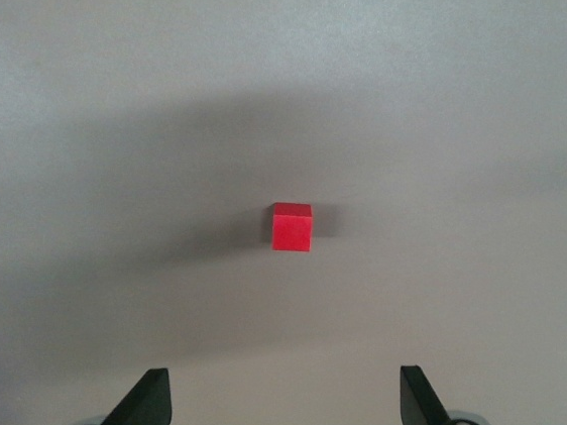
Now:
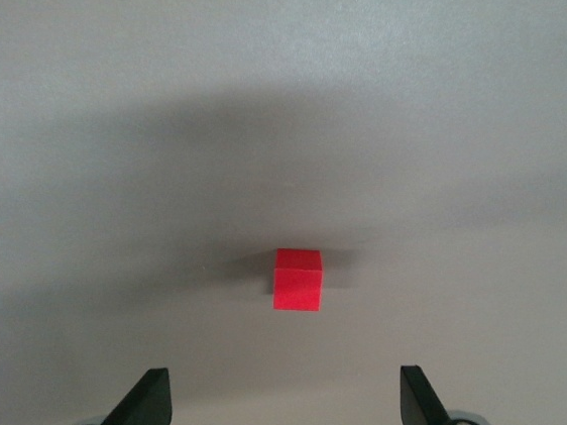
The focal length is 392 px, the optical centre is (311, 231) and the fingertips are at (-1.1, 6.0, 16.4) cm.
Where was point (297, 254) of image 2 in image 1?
[291, 206]
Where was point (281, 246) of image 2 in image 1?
[276, 201]
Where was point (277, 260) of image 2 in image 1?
[274, 210]
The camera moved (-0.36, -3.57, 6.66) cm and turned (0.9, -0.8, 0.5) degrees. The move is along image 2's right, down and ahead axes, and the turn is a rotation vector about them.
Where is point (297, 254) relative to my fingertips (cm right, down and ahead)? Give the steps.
In image 1: (291, 206)
Lens distortion: small
Corrected for the turn = (291, 206) rotated by (-0.9, 0.8, -0.5) degrees = (296, 212)
Shift in y = 212 − 254 = -42 px
Pixels from centre = 212 − 231 = -19 px
Depth = (focal length × move down − pixels from centre × move ahead) ÷ shift = (392 × (-3.57) − (-19) × 6.66) ÷ (-42) = (-1399.44 − (-126.54)) ÷ (-42) = -1272.9 ÷ (-42) = 30.3 cm
Right of the camera = (x − centre x) × depth ÷ focal length = (297 − 311) × 30.3 ÷ 392 = -1.1 cm
Down from the camera = (y − centre y) × depth ÷ focal length = (254 − 231) × 30.3 ÷ 392 = 1.8 cm
Offset = (right, down, depth) − fingertips = (-1.1, 1.8, 30.3) − (-1.1, 6.0, 16.4) = (0.0, -4.2, 13.9) cm
Between the fingers? no
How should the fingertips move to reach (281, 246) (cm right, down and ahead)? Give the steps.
In image 1: (276, 201)
Lens distortion: small
Corrected for the turn = (276, 201) rotated by (-0.9, 0.8, -0.5) degrees = (281, 207)
Shift in y = 207 − 246 = -39 px
Pixels from centre = 207 − 231 = -24 px
Depth = (focal length × move down − pixels from centre × move ahead) ÷ shift = (392 × (-3.57) − (-24) × 6.66) ÷ (-39) = (-1399.44 − (-159.84)) ÷ (-39) = -1239.6 ÷ (-39) = 31.8 cm
Right of the camera = (x − centre x) × depth ÷ focal length = (281 − 311) × 31.8 ÷ 392 = -2.4 cm
Down from the camera = (y − centre y) × depth ÷ focal length = (246 − 231) × 31.8 ÷ 392 = 1.2 cm
Offset = (right, down, depth) − fingertips = (-2.4, 1.2, 31.8) − (-1.1, 6.0, 16.4) = (-1.3, -4.8, 15.4) cm
Between the fingers? no
